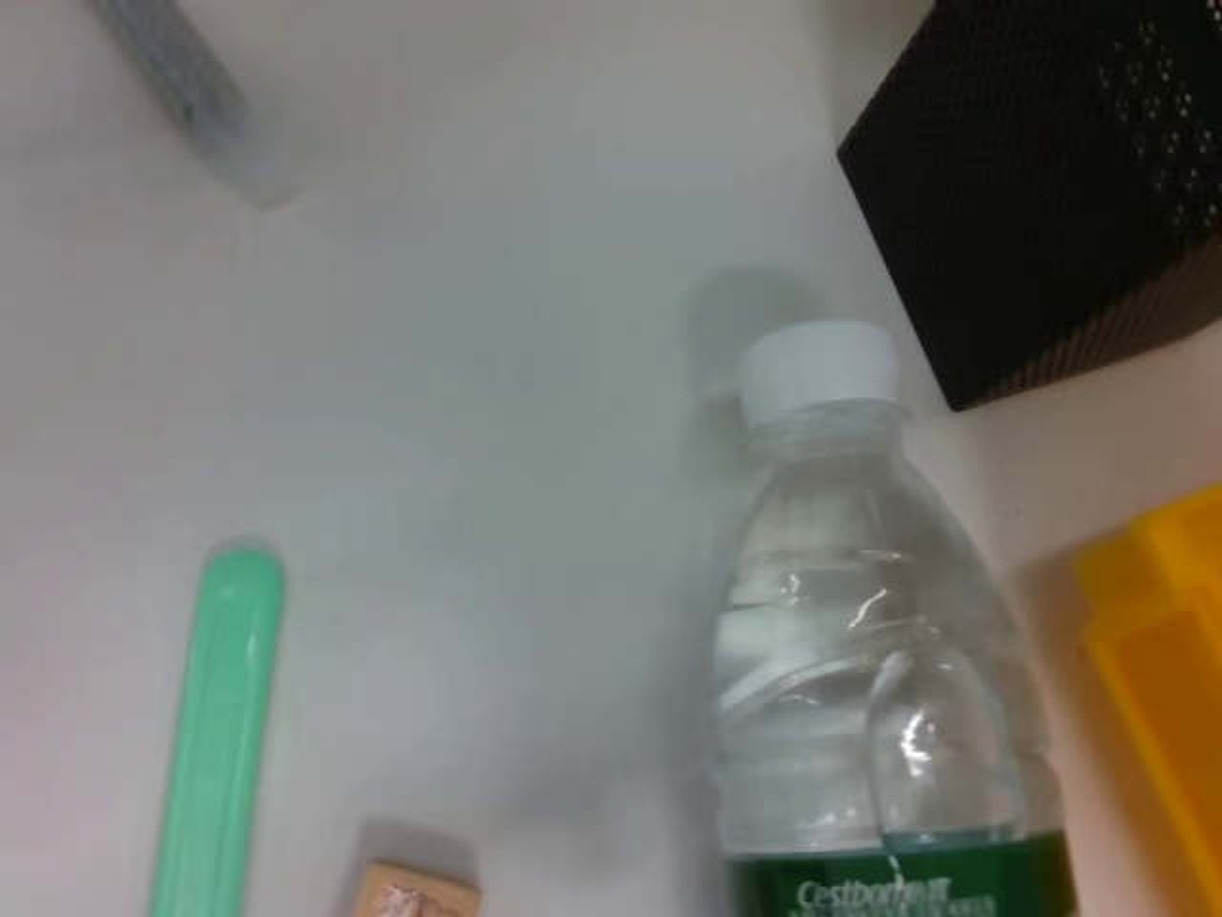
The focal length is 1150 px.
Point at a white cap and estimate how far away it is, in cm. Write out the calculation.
Position in the image: (808, 363)
Edge pixels: (739, 382), (894, 354)
Span in pixels = sqrt((894 - 739)^2 + (382 - 354)^2) = 158 px
Physical span ≈ 3.1 cm
Distance from the camera = focal length * physical span / span in pixels = 1150 * 3.1 / 158 = 22.6 cm
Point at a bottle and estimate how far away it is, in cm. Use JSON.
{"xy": [888, 784], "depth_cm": 17.9}
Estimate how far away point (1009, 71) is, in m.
0.21
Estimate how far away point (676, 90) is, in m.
0.28
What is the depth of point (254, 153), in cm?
25.5
